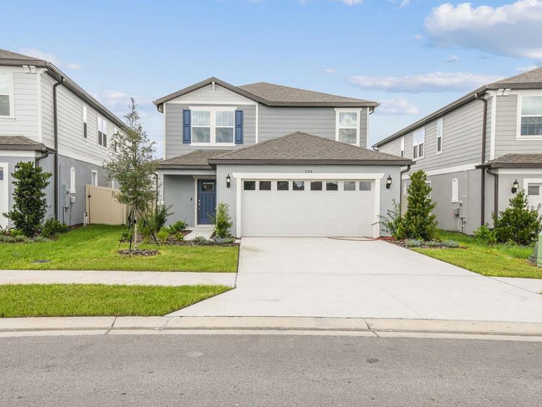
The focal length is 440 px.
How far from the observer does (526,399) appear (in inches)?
161

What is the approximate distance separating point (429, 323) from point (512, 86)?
556 inches

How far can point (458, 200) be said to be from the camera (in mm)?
20290

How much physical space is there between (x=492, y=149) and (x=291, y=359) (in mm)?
15404

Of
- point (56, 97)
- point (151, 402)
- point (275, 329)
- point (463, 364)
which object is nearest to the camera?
point (151, 402)

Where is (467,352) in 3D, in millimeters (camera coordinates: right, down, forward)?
(2309, 1756, 5294)

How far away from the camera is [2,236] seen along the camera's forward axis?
1380 centimetres

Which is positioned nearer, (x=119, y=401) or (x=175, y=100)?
(x=119, y=401)

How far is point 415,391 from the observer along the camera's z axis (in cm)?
420

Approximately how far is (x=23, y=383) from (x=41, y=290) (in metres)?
3.51

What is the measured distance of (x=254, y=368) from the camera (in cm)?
466

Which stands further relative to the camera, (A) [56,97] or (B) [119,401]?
(A) [56,97]

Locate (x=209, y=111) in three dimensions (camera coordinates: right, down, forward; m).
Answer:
(-2.82, -4.17, 20.16)

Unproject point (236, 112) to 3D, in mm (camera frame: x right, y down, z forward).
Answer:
(-1579, -4144, 20332)

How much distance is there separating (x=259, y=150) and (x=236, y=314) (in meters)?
11.5

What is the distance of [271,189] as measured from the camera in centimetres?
1698

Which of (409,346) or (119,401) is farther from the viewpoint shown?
(409,346)

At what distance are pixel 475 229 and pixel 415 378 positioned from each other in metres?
15.7

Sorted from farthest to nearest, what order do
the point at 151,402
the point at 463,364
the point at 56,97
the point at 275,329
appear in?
the point at 56,97 > the point at 275,329 > the point at 463,364 > the point at 151,402

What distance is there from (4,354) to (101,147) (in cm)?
2117

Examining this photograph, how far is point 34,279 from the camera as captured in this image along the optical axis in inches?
330

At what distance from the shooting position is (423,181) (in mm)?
15374

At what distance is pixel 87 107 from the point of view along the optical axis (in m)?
21.9
